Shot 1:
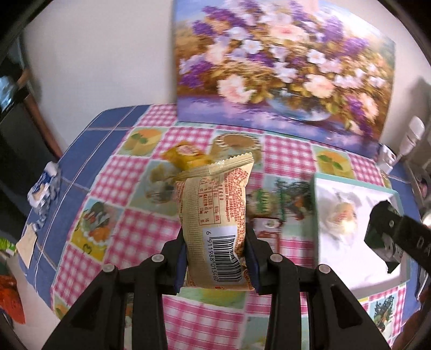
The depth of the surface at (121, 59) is 0.381 m.
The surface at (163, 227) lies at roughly 0.264 m from the camera.
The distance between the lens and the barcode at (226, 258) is 0.090 m.
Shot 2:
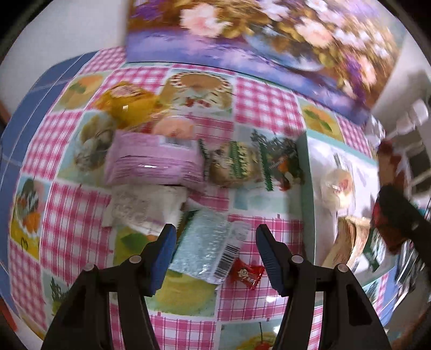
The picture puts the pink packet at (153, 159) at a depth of 0.136 m.
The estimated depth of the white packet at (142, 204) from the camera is 0.148 m.
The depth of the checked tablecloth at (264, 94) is 0.255 m.
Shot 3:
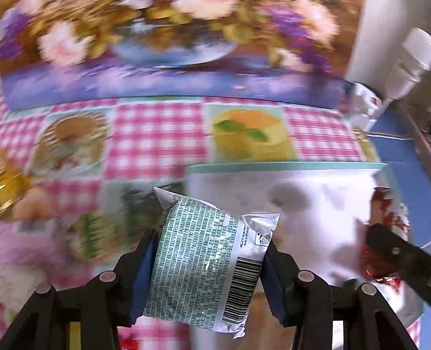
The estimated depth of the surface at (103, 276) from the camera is 0.071 m.
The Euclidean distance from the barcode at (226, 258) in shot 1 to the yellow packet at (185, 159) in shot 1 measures 0.225 m.
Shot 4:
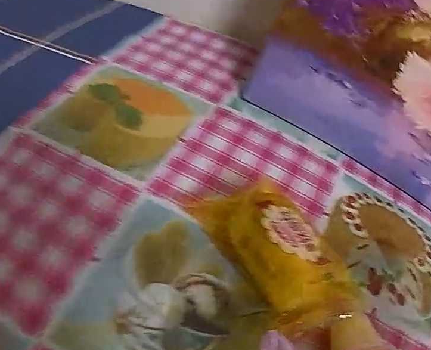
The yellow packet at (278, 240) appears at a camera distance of 0.196 m.
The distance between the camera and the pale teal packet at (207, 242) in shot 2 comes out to 0.139 m.
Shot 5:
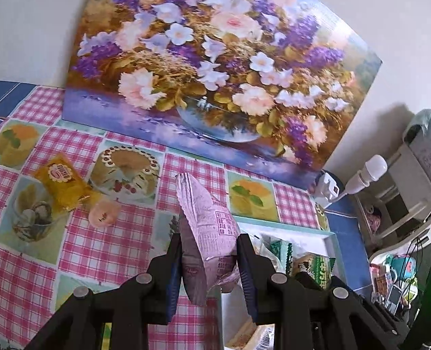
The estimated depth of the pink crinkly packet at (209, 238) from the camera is 0.104 m.
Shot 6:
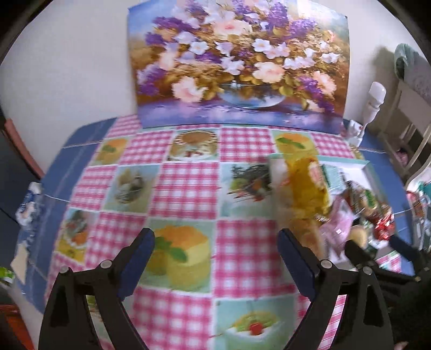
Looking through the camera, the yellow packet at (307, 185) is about 0.196 m away.
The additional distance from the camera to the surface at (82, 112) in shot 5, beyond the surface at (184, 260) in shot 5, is 0.231 m.
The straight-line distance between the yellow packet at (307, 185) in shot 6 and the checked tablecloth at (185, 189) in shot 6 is 0.211 m.
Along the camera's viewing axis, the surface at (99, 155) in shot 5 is 0.325 m out.
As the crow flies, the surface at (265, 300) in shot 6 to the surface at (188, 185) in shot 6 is 0.241 m.
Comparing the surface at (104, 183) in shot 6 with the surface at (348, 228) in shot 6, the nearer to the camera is the surface at (348, 228) in shot 6.
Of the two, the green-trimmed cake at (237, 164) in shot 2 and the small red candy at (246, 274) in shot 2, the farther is the green-trimmed cake.
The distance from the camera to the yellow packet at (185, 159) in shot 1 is 0.288 m.
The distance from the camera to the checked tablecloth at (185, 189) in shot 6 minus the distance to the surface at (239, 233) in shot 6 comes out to 0.057 m.
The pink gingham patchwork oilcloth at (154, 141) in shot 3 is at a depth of 0.268 m.
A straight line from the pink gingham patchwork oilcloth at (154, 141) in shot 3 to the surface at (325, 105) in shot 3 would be 0.293 m long.
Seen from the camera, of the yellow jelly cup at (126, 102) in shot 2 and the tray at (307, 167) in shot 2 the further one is the tray.
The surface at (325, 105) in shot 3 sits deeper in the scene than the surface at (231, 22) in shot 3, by 0.104 m.
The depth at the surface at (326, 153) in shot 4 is 0.331 m.
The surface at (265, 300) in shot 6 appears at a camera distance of 0.186 m.
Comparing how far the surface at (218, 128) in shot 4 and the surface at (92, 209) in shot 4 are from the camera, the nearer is the surface at (92, 209) in shot 4.
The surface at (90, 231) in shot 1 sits 0.259 m from the camera.
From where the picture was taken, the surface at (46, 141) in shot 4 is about 0.275 m away.
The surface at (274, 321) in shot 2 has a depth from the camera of 0.140 m.
